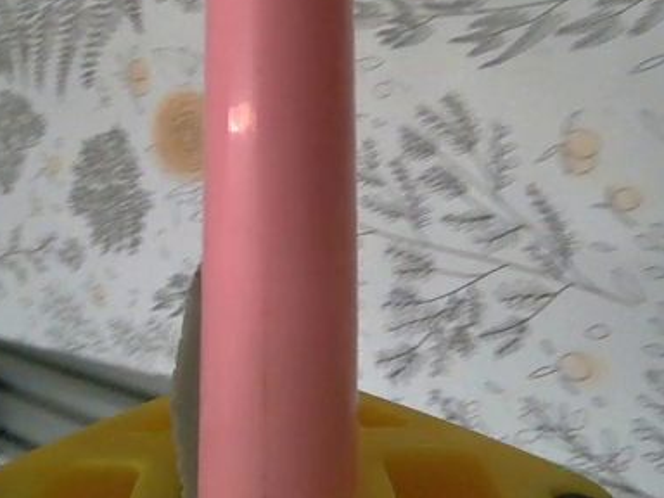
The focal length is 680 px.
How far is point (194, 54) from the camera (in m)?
0.296
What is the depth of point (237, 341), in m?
0.054
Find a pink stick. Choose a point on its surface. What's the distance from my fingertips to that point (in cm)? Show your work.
Where the fingertips would meet: at (266, 424), depth ≈ 9.3 cm
Pink stick: at (279, 99), depth ≈ 5.4 cm
Forward = object depth − fingertip depth = 5.4 − 9.3 = -3.9 cm
Right of the fingertips ≈ 0.1 cm
Down from the fingertips ≈ -4.1 cm
Distance = √(forward² + right² + down²) = √((-3.9)² + 0.1² + (-4.1)²) = 5.7 cm
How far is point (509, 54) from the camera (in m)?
0.217
